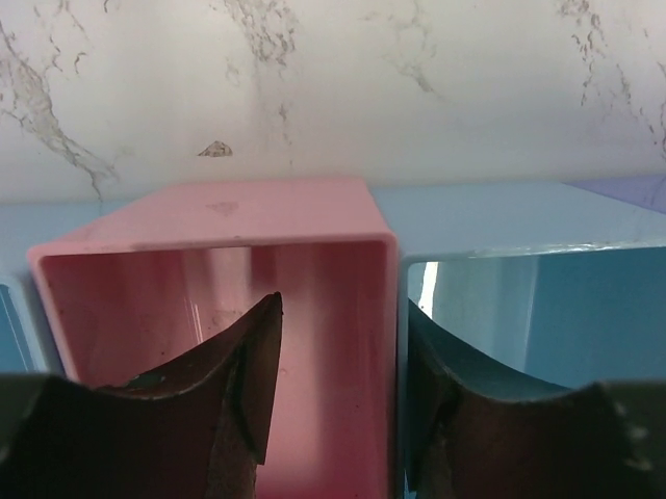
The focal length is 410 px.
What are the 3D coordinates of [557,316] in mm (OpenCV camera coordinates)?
(91, 27, 168)

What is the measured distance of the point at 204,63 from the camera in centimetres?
13.5

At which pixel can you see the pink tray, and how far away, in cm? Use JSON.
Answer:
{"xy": [209, 222], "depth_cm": 9.5}

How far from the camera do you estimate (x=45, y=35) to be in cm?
13.0

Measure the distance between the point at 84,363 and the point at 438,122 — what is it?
0.130m

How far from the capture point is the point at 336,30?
0.134 m

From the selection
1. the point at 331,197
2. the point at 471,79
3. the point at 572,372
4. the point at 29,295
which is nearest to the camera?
the point at 29,295

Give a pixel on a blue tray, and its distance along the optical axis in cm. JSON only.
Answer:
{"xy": [541, 301], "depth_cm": 16.9}

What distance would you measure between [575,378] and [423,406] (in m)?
0.120

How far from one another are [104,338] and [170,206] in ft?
0.126

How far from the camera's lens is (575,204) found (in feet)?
0.390

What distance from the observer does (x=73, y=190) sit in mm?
147

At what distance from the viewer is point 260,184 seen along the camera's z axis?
0.144 metres

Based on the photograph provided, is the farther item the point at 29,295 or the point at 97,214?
the point at 97,214

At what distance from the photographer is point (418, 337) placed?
0.100m

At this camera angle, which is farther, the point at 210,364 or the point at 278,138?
the point at 278,138

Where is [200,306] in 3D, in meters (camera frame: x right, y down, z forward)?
(-0.055, 0.022, 0.163)

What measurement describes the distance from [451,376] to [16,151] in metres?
0.160

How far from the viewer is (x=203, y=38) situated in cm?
13.3
